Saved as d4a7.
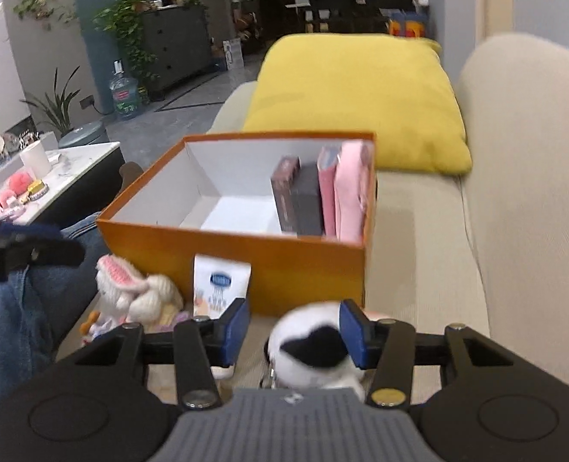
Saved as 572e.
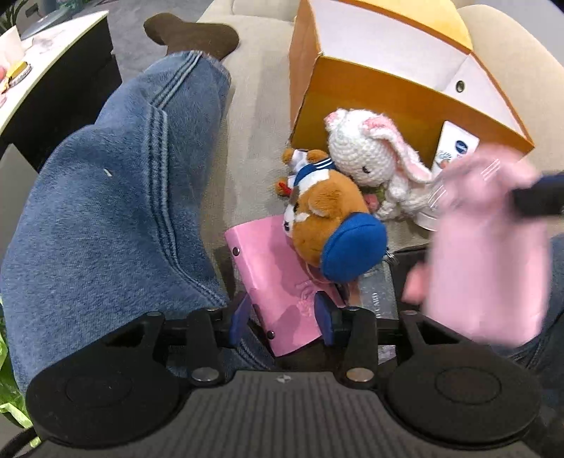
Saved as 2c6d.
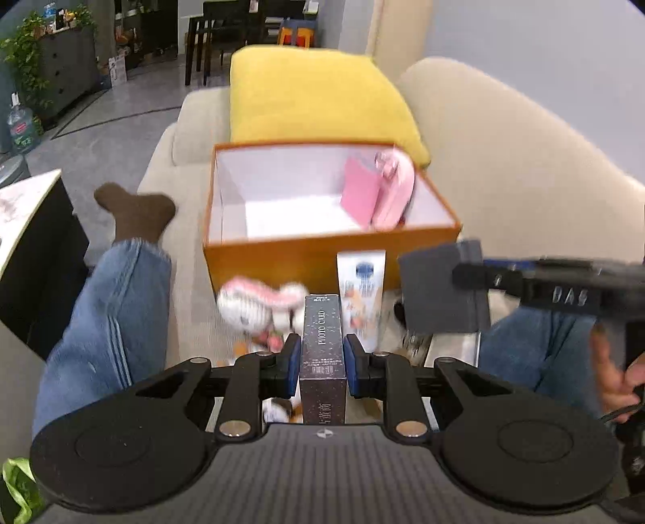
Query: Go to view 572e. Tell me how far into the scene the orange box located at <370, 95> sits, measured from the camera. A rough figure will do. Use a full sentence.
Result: The distance between the lens and the orange box located at <370, 95> is 18 cm.
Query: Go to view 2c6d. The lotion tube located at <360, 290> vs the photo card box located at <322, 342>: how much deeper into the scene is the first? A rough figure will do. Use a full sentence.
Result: The distance from the camera to the lotion tube located at <360, 290> minus the distance to the photo card box located at <322, 342> comes out to 19 cm.
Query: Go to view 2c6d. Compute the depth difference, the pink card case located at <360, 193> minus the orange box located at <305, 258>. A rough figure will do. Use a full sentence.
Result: The pink card case located at <360, 193> is more remote from the camera than the orange box located at <305, 258> by 12 cm.
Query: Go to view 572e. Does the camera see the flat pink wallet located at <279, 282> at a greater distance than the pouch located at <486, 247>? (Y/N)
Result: Y.
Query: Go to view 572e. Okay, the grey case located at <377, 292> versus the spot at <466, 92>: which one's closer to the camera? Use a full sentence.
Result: Looking at the grey case located at <377, 292> and the spot at <466, 92>, the camera sits closer to the grey case located at <377, 292>.
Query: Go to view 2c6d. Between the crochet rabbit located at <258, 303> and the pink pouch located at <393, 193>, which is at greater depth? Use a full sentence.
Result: Of the crochet rabbit located at <258, 303> and the pink pouch located at <393, 193>, the one with the larger depth is the pink pouch.
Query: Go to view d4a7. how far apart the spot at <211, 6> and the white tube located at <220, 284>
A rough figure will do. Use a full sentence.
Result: From the spot at <211, 6> to the white tube located at <220, 284> it is 458 cm.
